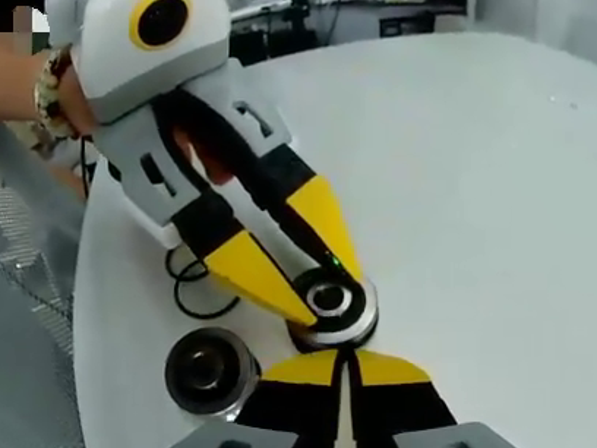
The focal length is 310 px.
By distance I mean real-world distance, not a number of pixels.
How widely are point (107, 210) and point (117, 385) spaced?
171 mm

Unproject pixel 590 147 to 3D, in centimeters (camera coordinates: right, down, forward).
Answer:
(30.2, -7.5, 20.8)

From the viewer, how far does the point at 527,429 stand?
3.16 inches

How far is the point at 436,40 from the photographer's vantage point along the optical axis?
60.7cm

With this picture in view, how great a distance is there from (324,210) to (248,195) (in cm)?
10.8

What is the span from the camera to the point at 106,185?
0.28 metres

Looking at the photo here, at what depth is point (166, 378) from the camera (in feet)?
0.37

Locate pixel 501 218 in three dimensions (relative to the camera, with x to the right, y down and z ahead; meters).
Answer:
(0.129, -0.001, 0.168)

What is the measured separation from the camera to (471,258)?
15.2 cm

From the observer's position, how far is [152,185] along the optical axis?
0.374 ft

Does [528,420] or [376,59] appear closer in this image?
[528,420]

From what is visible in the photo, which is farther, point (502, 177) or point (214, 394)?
point (502, 177)

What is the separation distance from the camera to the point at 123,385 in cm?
12.7

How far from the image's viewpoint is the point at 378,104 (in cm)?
31.9

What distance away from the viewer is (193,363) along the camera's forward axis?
11.5cm

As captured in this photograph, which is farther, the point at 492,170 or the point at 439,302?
the point at 492,170

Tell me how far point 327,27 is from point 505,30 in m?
1.36

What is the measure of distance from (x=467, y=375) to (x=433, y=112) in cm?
27.1

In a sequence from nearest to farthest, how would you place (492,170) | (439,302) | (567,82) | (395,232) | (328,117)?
(439,302), (395,232), (492,170), (328,117), (567,82)

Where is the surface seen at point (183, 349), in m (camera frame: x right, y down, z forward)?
(-0.051, 0.054, 0.121)

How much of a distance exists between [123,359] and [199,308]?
56 millimetres

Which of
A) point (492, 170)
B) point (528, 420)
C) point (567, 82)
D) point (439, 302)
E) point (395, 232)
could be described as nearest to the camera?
point (528, 420)

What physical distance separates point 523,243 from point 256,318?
0.16 m
